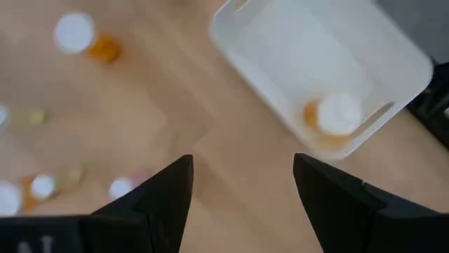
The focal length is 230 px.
How far are you from the orange bottle at (336, 116)? Measure from the fingertips. Report lengths in cm. Just the number.
16.1
